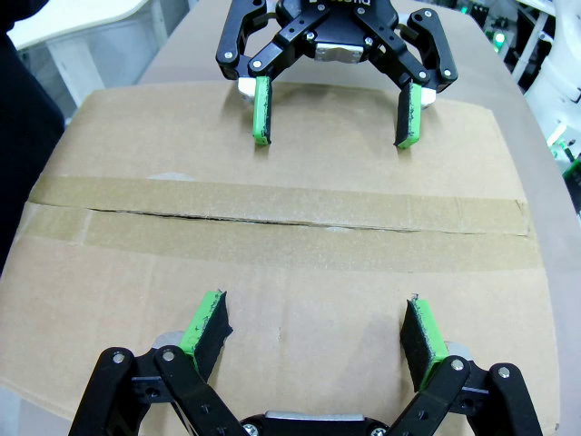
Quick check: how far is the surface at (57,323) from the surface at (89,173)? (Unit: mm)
102 millimeters.

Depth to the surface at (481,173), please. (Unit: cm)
21.2 centimeters.

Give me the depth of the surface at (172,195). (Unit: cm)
19.1 centimeters.

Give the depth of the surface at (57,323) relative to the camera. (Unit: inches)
5.7 inches.

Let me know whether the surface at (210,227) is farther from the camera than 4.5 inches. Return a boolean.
True

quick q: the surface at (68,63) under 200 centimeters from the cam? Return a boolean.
True

